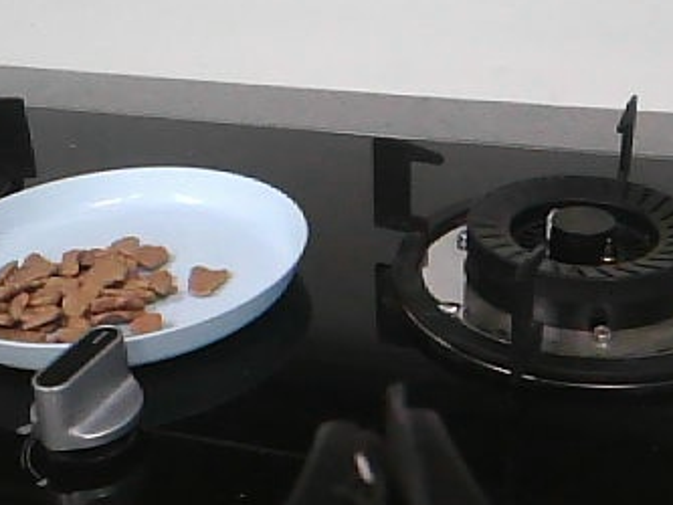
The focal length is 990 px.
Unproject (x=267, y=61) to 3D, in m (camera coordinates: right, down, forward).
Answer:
(-0.054, -0.151, 0.781)

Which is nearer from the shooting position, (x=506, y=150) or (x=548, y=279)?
(x=548, y=279)

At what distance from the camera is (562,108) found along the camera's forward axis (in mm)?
718

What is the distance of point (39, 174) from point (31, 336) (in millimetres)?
232

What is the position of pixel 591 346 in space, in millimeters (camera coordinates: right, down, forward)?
(105, 39, 410)

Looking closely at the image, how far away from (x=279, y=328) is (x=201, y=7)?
1.327 ft

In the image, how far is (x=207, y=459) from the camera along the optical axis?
1.220ft

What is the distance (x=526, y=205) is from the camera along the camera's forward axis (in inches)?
18.97

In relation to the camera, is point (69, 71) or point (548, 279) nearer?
point (548, 279)

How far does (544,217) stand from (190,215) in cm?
19.3

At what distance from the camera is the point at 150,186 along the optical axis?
56.3 centimetres

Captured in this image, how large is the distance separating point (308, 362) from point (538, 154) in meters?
0.274

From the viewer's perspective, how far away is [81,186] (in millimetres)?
558

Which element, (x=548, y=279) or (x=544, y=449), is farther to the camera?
(x=548, y=279)

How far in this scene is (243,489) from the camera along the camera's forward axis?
356mm

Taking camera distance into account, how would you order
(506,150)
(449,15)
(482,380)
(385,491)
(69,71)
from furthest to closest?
(69,71)
(449,15)
(506,150)
(482,380)
(385,491)

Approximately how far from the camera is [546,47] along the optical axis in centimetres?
70.7

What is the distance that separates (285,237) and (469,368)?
5.25 inches

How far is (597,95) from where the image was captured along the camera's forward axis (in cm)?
71.3

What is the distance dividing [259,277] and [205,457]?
129 millimetres

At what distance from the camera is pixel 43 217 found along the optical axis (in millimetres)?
543

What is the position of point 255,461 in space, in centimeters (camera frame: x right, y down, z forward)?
(-3.0, 7.7, 36.9)

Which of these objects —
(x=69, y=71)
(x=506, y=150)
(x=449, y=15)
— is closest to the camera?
(x=506, y=150)
